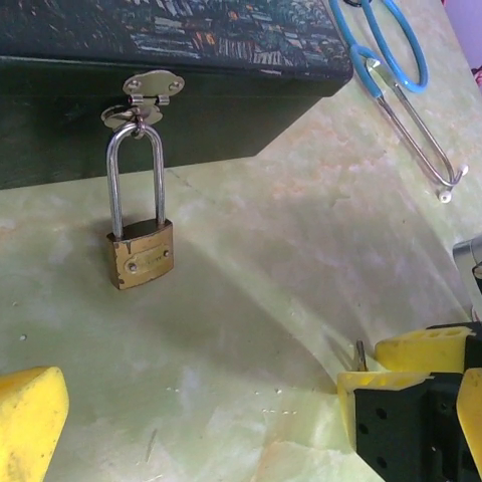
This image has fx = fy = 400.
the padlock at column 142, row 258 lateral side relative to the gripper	Left.
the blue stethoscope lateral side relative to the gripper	Right.
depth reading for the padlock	175 millimetres.
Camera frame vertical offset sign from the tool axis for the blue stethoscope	Up.
